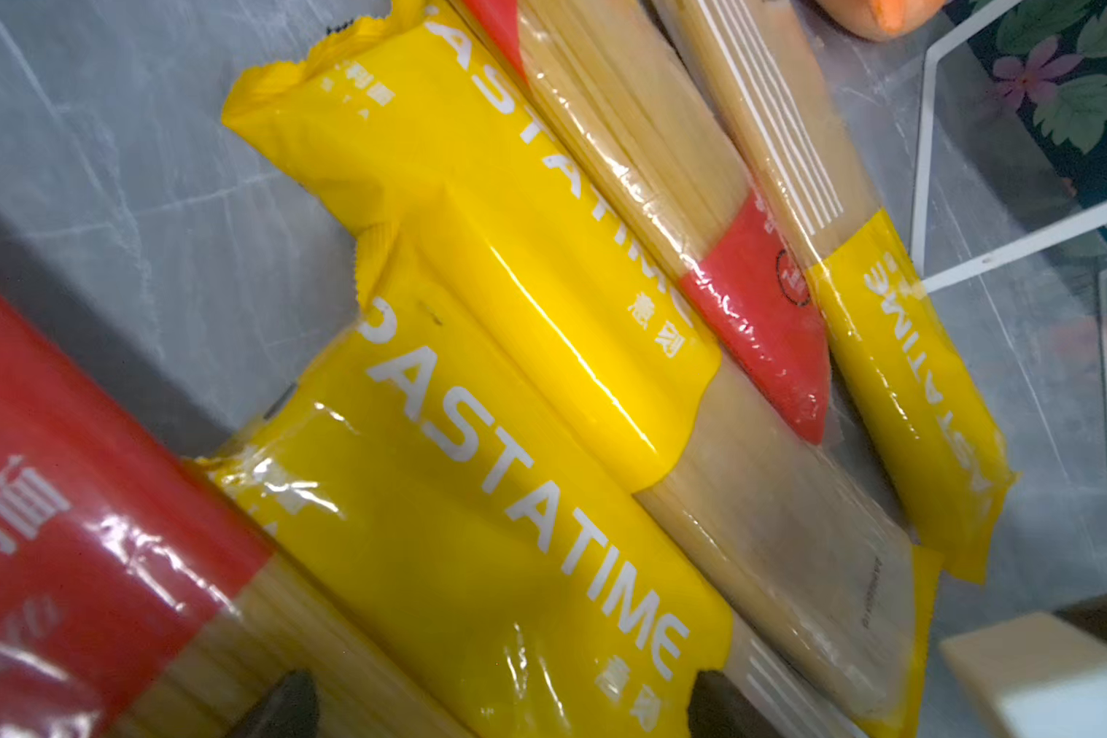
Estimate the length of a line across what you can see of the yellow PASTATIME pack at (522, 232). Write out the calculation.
Physical size ≈ 14.0 cm
Opposite edges: (318, 46), (701, 396)
Apparent size = √((701 - 318)² + (396 - 46)²) = 519 px
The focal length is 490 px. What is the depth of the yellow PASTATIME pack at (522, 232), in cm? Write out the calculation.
Distance from the camera = focal length · physical size / apparent size = 490 · 14.0 / 519 = 13.2 cm
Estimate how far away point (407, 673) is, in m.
0.112
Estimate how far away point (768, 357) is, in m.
0.172
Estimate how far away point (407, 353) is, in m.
0.116
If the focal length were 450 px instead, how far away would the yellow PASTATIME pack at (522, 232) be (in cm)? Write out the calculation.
Distance from the camera = focal length · physical size / apparent size = 450 · 14.0 / 519 = 12.1 cm
